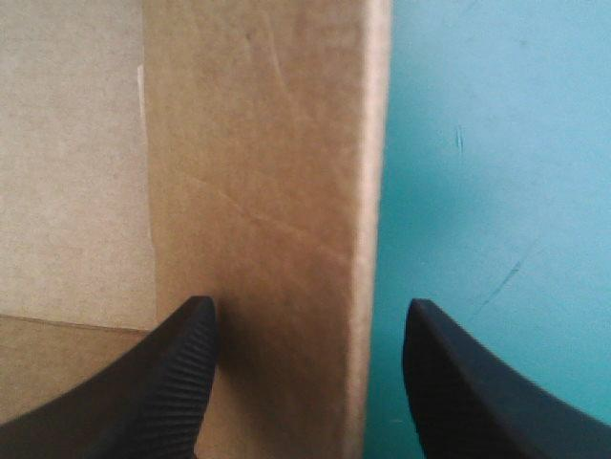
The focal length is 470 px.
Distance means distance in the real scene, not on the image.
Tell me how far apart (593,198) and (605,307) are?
4.2 cm

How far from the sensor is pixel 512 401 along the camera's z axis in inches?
2.98

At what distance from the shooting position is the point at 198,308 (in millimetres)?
108

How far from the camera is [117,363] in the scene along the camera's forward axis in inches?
3.37

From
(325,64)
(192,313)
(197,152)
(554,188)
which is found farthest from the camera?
(554,188)

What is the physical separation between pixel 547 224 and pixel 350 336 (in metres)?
0.121

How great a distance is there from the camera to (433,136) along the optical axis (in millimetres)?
174

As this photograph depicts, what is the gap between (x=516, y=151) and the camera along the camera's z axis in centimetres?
17.0

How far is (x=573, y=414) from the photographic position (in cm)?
7.2

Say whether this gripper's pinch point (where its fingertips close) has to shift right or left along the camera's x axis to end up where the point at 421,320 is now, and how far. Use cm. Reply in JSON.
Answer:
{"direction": "right", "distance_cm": 2.5}

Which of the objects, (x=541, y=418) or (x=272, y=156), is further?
(x=272, y=156)

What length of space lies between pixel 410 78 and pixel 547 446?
0.438 feet

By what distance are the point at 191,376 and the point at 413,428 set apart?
0.135 m

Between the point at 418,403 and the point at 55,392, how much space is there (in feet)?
0.420

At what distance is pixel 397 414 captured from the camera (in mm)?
202

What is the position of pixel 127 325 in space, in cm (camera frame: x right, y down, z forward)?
(-7.0, 4.7, 18.8)

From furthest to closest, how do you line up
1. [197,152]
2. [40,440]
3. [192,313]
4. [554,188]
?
[554,188] > [197,152] > [192,313] > [40,440]

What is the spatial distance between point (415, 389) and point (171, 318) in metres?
0.058

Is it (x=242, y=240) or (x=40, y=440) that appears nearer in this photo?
(x=40, y=440)

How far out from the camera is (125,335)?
7.42 inches

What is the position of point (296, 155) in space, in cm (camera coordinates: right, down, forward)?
(-0.2, -1.0, 9.2)

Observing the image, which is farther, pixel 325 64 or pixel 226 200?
pixel 226 200

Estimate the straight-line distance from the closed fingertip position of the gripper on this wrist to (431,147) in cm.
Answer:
8.8

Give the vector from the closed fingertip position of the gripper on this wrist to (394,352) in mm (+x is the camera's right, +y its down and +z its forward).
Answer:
(36, 28, 74)

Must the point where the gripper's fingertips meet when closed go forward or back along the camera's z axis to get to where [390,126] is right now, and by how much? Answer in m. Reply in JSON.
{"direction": "forward", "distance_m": 0.053}

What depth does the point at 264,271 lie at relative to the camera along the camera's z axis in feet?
0.351

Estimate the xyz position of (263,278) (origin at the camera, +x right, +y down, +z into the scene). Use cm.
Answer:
(-0.9, 1.6, 10.8)
